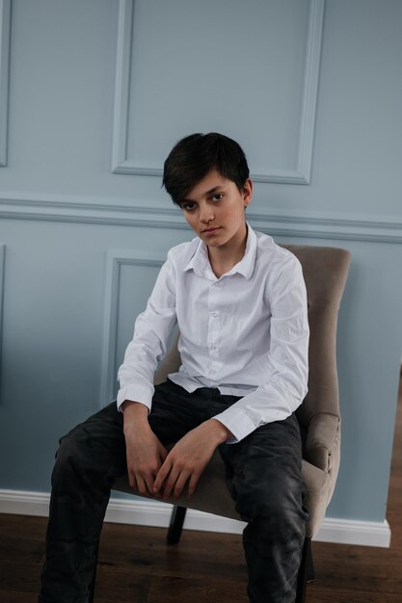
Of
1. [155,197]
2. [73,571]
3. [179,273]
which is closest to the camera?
[73,571]

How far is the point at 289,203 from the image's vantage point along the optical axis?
1800 millimetres

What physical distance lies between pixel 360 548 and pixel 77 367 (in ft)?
3.16

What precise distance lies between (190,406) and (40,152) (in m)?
0.83

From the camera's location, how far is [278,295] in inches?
56.3

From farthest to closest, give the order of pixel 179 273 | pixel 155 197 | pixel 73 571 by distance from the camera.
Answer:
pixel 155 197, pixel 179 273, pixel 73 571

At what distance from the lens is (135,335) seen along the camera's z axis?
156cm

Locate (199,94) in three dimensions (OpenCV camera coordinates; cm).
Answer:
(-1, -55, 177)

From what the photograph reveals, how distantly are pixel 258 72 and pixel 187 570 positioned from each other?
1314 millimetres

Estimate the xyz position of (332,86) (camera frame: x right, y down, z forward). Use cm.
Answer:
(34, -57, 175)

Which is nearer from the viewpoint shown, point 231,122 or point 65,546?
point 65,546

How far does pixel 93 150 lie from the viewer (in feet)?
5.94

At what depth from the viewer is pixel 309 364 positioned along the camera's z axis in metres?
1.64

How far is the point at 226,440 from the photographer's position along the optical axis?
51.9 inches

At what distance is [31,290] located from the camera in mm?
1891

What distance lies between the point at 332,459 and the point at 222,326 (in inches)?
14.7

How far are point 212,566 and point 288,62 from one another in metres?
1.34

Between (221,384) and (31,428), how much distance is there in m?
0.73

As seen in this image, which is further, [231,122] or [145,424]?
[231,122]

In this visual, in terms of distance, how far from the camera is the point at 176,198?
1.42 metres

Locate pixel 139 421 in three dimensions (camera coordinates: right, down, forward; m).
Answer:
(-0.13, 0.24, 1.35)

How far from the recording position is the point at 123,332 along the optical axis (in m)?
1.91

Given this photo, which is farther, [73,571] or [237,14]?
[237,14]
